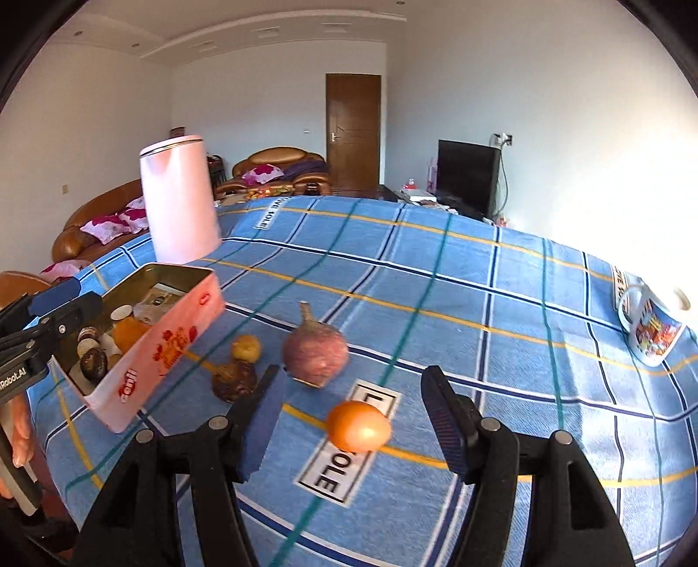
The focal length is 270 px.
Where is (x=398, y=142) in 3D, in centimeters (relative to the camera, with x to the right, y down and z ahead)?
(65.4, -220.8, 324.5)

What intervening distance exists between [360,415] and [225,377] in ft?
0.349

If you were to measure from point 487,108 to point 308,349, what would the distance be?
2.013m

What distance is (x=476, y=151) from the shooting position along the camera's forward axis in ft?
4.447

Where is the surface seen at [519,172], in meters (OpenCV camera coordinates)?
(0.986, -0.752, 1.220)

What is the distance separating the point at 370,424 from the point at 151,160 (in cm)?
46.1

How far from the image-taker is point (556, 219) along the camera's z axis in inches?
40.27

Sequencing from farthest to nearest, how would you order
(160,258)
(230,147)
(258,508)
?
(230,147) → (160,258) → (258,508)

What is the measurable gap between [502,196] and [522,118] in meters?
0.542

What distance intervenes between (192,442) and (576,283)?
43.5cm

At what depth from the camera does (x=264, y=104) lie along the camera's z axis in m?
3.183

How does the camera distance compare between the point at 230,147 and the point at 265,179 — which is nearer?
the point at 265,179

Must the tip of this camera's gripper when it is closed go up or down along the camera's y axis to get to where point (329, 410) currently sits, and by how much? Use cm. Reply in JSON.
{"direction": "down", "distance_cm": 4.5}

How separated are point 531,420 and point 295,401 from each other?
0.187 metres

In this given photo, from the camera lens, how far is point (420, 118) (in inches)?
95.94

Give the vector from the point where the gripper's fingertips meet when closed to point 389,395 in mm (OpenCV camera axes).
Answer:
(28, 37, 67)

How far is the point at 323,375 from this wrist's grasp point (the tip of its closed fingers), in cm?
6.7

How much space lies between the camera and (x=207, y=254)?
425 mm

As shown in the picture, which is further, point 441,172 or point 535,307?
point 441,172

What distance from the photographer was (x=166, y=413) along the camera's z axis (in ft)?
0.549

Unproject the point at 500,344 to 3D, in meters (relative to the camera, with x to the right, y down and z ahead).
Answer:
(0.148, 0.045, 0.237)

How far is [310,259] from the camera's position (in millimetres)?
386

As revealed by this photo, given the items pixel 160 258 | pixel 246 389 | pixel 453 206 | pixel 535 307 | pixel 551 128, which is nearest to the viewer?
pixel 246 389

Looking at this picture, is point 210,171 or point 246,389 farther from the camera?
point 210,171

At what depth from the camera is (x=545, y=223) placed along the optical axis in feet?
3.628

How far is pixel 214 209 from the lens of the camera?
0.425 meters

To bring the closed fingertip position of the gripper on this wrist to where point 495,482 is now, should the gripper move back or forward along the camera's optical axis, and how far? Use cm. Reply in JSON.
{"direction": "back", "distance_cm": 8.2}
